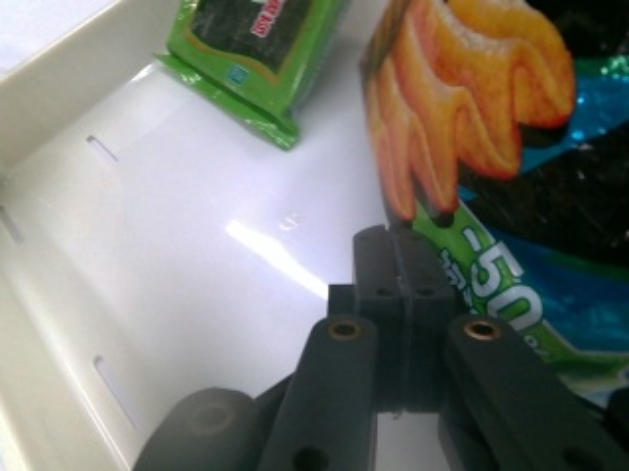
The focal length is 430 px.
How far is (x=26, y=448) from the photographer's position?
114 mm

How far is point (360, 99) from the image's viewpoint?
197 millimetres

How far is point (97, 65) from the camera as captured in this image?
0.241 m

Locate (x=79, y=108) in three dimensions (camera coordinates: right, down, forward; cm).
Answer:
(-12.9, -7.0, 24.6)

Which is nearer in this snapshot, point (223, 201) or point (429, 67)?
point (429, 67)

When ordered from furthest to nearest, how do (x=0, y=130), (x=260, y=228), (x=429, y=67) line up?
(x=0, y=130) > (x=260, y=228) > (x=429, y=67)

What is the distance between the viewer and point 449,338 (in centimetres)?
6.9

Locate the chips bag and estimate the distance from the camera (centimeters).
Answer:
[620,146], 7.3 centimeters

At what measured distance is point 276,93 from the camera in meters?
0.188

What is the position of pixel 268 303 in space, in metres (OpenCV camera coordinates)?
(-0.016, 0.025, 0.157)

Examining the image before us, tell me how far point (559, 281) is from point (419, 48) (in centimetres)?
5.8

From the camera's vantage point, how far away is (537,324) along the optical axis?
79 millimetres

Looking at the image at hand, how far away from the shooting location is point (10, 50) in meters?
0.320

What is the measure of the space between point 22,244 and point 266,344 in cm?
13.5

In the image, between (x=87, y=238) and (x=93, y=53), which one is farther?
(x=93, y=53)

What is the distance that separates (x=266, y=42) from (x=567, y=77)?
0.148 m

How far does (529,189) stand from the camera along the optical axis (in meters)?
0.088

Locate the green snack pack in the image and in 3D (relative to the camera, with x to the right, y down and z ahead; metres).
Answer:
[258,50], at (-0.025, -0.085, 0.197)

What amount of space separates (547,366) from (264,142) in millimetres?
163
